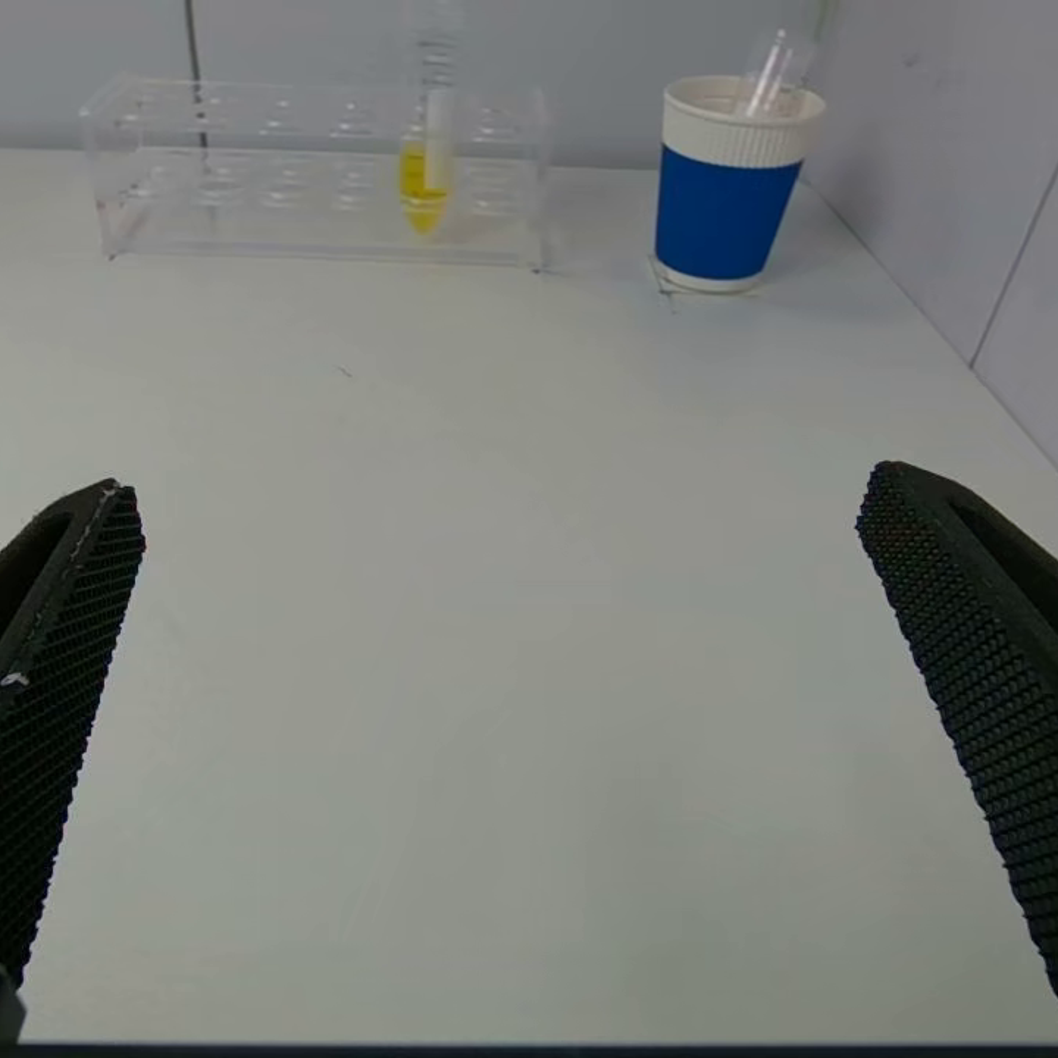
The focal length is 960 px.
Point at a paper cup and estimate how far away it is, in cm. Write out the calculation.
Pixel: (731, 152)
Edge pixels: (706, 291), (742, 115)
Apparent size = sqrt((742 - 706)^2 + (291 - 115)^2) = 180 px
True size: about 8.8 cm
Depth = focal length * true size / apparent size = 960 * 8.8 / 180 = 46.9 cm
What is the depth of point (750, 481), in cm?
37.2
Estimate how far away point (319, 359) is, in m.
0.435
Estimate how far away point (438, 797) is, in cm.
25.5
